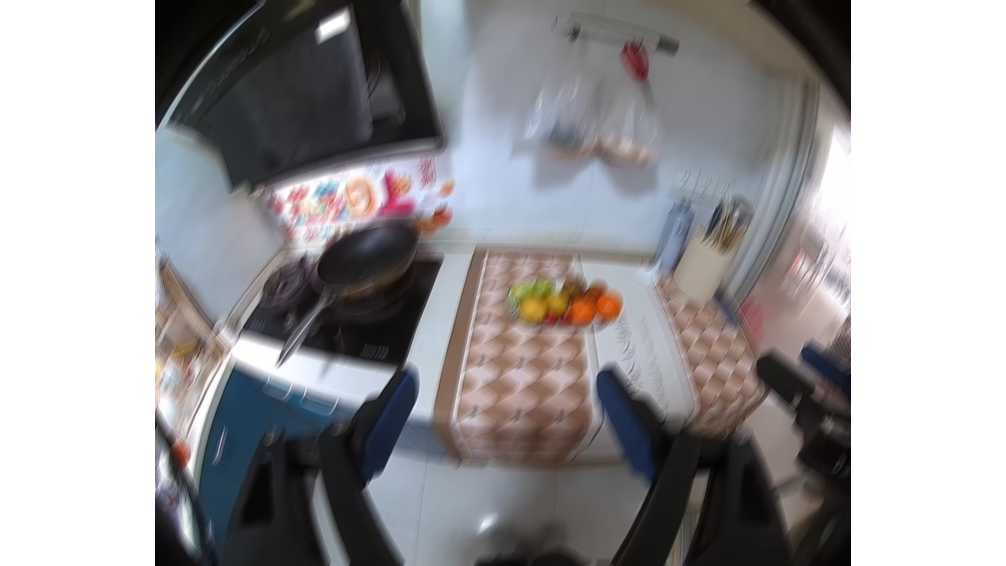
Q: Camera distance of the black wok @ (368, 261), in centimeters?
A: about 71.5 cm
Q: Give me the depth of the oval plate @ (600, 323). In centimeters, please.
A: about 61.1 cm
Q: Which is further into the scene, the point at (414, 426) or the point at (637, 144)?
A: the point at (414, 426)
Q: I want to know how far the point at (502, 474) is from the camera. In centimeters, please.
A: about 100.5 cm
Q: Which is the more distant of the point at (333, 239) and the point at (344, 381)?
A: the point at (333, 239)
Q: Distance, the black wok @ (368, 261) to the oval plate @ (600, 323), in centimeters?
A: about 66.4 cm
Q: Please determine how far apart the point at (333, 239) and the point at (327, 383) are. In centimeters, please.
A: about 56.3 cm
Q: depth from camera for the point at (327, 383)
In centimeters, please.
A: about 50.6 cm
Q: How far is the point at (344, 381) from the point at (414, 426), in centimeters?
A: about 20.6 cm
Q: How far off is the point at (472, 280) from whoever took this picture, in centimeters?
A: about 75.2 cm
